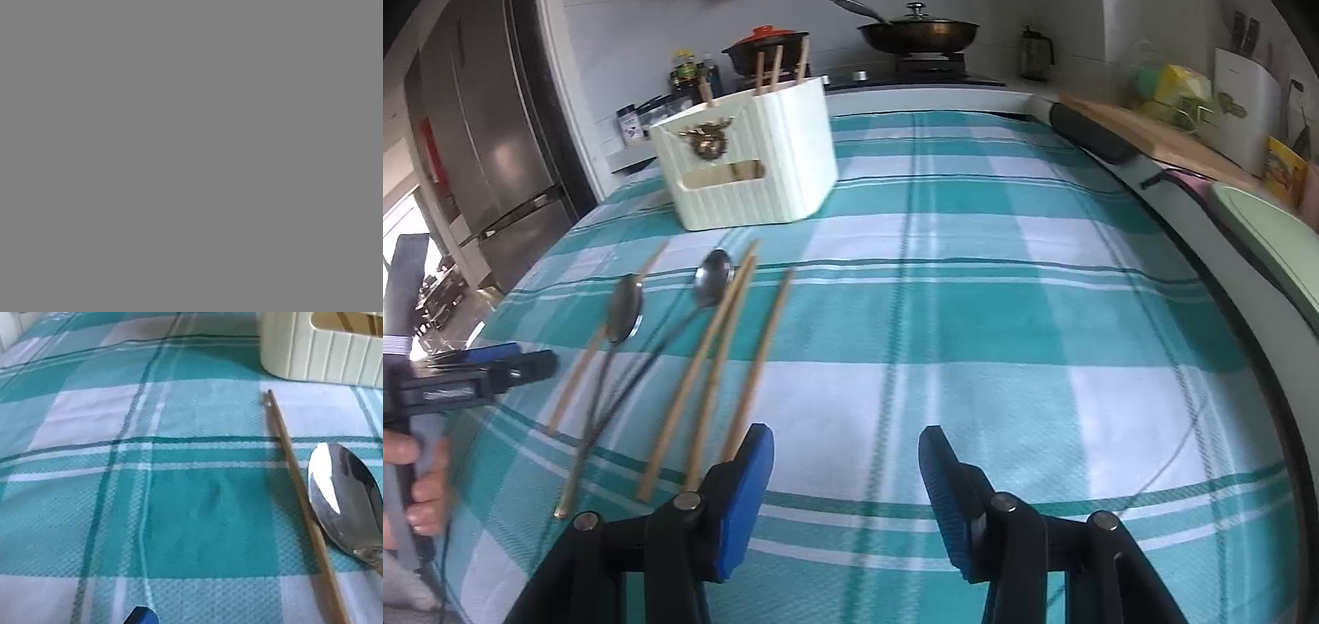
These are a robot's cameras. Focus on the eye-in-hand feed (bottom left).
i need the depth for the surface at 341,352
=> 236 mm
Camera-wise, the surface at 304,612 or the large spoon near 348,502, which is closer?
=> The surface at 304,612
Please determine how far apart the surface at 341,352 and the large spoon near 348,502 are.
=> 144 mm
